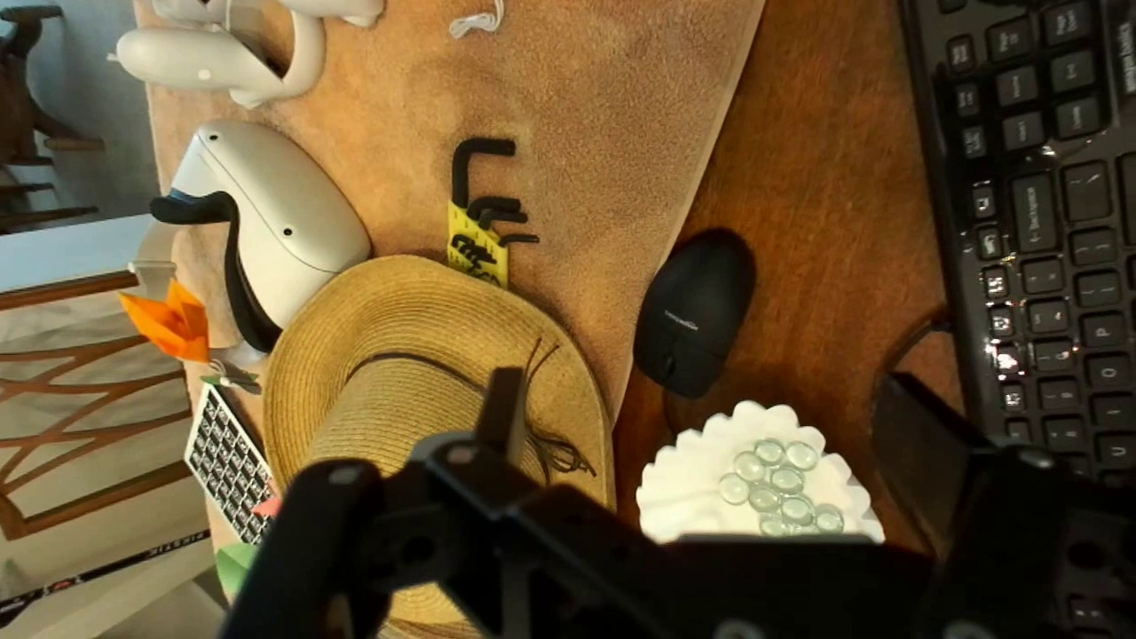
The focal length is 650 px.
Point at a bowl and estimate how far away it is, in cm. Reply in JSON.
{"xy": [682, 483], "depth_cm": 41.5}
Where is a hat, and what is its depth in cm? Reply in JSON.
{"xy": [400, 407], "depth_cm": 41.8}
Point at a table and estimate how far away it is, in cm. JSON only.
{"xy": [824, 223], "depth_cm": 35.2}
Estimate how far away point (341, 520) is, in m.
0.10
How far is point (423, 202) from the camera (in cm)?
49.3
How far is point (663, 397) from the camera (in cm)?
43.2
